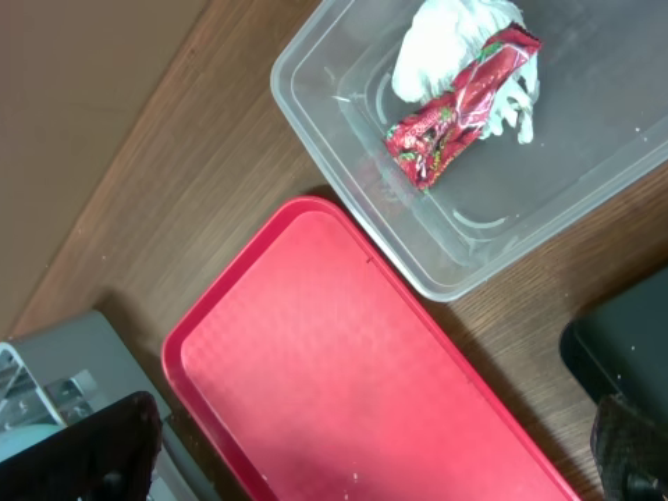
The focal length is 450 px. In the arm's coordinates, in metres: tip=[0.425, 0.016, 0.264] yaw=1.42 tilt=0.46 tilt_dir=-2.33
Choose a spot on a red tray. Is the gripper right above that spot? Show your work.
Red tray: at (347, 411)
Where the gripper would land: (496, 262)
Offset right in the image ≈ -0.144 m
Offset up in the image ≈ -0.174 m
Image right, in the arm's axes = (cos(yaw), sin(yaw)) = (cos(1.42), sin(1.42)) = (0.150, 0.989)
Image up, in the arm's axes = (-sin(yaw), cos(yaw)) = (-0.989, 0.150)
Move = offset right * image right + offset up * image up = -0.144 * (0.150, 0.989) + (-0.174) * (-0.989, 0.150) = (0.150, -0.169) m
New position = tip + move = (0.425, 0.016) + (0.150, -0.169) = (0.575, -0.153) m
Distance to move = sqrt(0.150^2 + (-0.169)^2) = 0.226 m
Lined up (within 0.02 m)? 0.226 >= 0.02, so no
